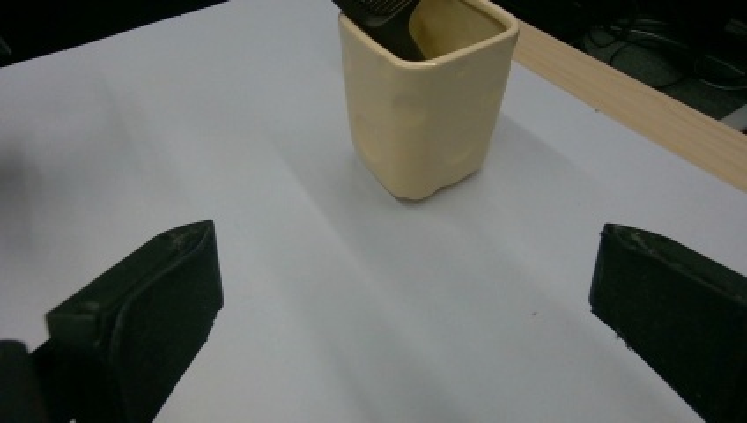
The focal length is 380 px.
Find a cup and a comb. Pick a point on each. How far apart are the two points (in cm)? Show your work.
Cup: at (423, 106), depth ≈ 20.0 cm
Comb: at (383, 20), depth ≈ 21.5 cm
Offset in the image plane ≈ 5.7 cm
Depth offset = 21.5 − 20.0 = 1.5 cm
Distance = √(offset in the image plane² + depth offset²) = √(5.7² + 1.5²) = 5.9 cm
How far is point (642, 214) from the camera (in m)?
0.254
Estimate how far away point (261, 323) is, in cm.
22.2
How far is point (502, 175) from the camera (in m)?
0.281
